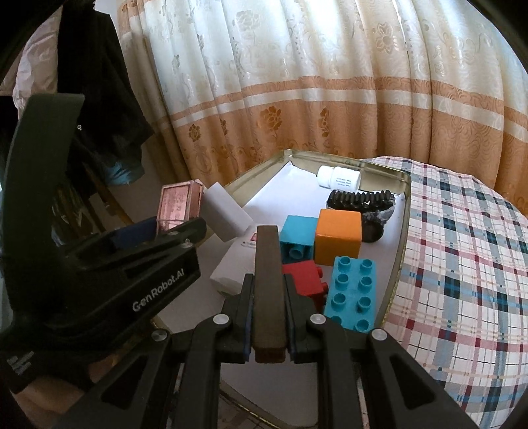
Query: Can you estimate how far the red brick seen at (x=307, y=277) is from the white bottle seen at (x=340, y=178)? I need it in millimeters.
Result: 162mm or so.
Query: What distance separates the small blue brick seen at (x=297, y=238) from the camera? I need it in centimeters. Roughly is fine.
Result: 17cm from the camera.
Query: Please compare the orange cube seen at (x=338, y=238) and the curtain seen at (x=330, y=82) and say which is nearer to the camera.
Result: It looks like the orange cube is nearer.
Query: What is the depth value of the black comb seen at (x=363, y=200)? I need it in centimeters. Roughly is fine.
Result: About 18cm.
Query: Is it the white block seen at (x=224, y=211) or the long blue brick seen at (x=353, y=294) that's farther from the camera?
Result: That's the white block.
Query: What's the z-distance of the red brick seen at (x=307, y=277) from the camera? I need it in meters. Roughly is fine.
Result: About 0.14m from the camera.
